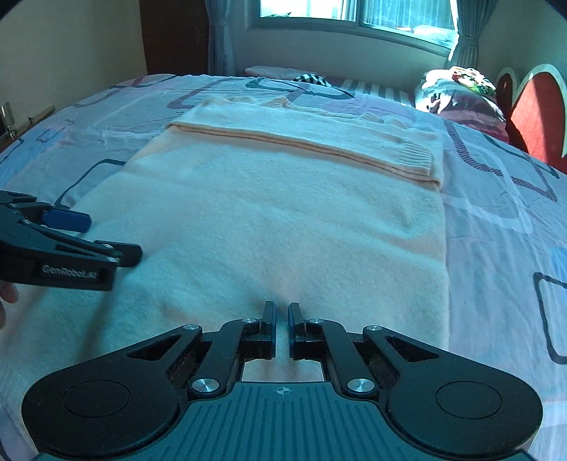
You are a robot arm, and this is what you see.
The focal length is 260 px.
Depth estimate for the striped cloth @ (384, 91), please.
Roughly 151.2 centimeters
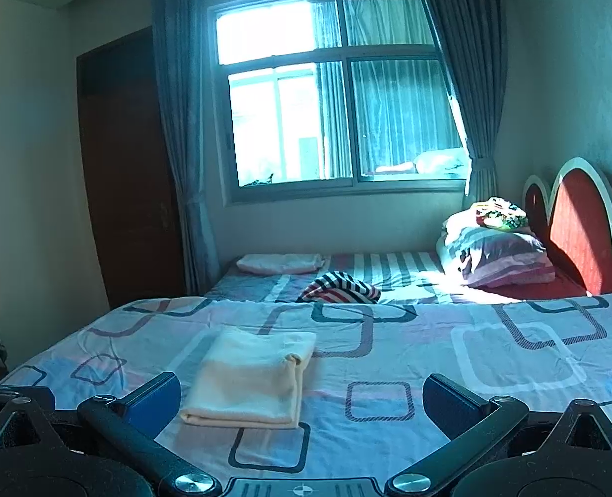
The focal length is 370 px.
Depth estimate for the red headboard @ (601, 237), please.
Roughly 125.9 centimeters
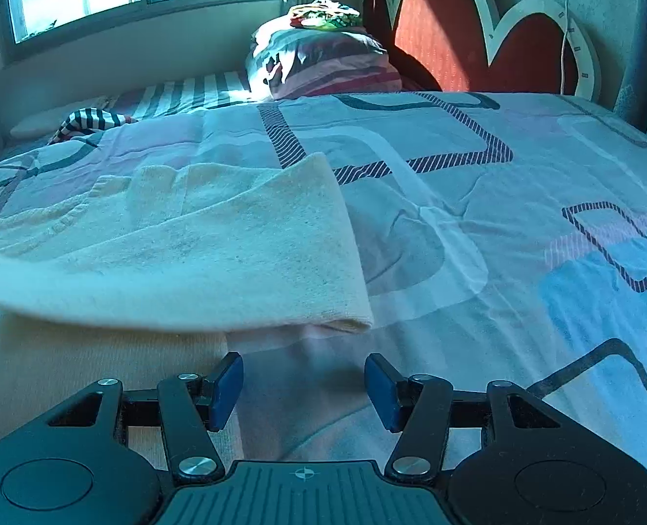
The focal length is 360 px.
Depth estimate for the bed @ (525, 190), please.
Roughly 29.1 centimeters
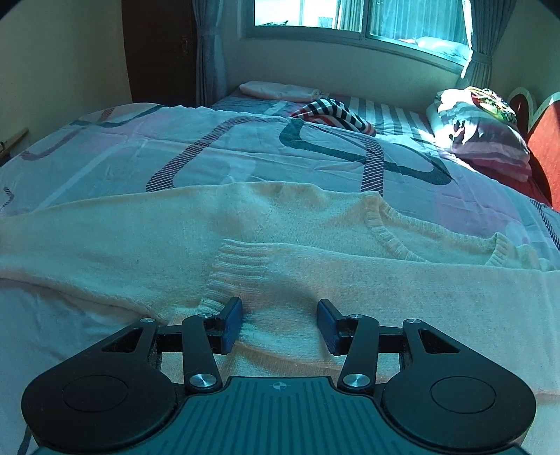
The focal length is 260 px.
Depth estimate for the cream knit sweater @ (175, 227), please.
Roughly 21.9 centimeters
